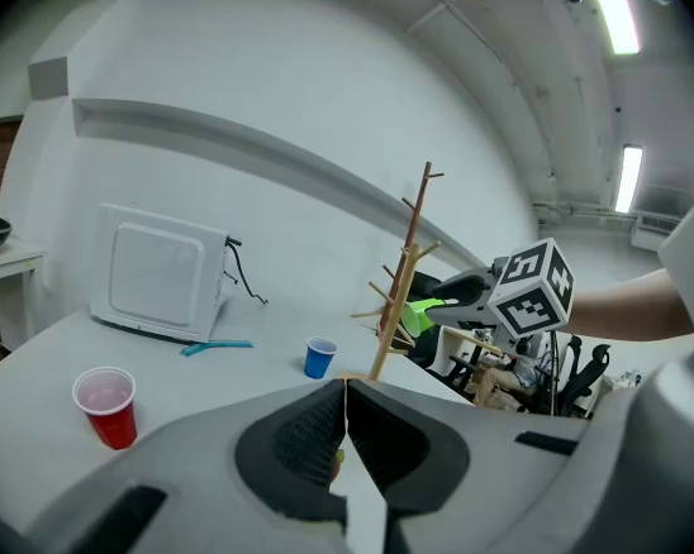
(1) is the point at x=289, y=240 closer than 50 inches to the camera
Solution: Yes
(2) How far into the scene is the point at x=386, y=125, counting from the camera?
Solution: 38.5 inches
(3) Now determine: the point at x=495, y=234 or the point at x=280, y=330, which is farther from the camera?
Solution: The point at x=495, y=234
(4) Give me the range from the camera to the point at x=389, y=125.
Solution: 38.8 inches
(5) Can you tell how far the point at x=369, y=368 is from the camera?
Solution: 20.2 inches
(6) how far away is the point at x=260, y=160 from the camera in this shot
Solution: 33.0 inches
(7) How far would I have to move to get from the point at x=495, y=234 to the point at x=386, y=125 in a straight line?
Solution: 66.5 inches
